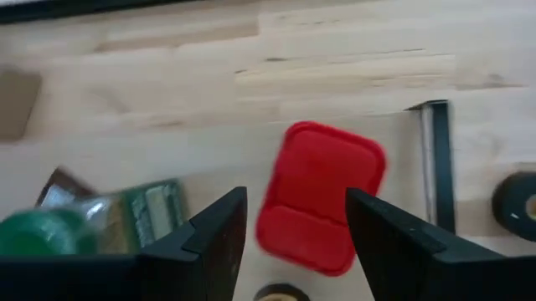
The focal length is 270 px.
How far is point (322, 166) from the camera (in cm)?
12.2
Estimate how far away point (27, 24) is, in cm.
40.1
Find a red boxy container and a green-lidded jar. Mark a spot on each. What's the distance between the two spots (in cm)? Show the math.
Red boxy container: pixel (330, 160), depth ≈ 12.1 cm
Green-lidded jar: pixel (39, 232), depth ≈ 11.4 cm
Difference across the image ≈ 12.8 cm
Depth difference = 12.1 - 11.4 = 0.7 cm
Distance = √(difference across the image² + depth difference²) = √(12.8² + 0.7²) = 12.8 cm
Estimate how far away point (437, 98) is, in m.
0.325
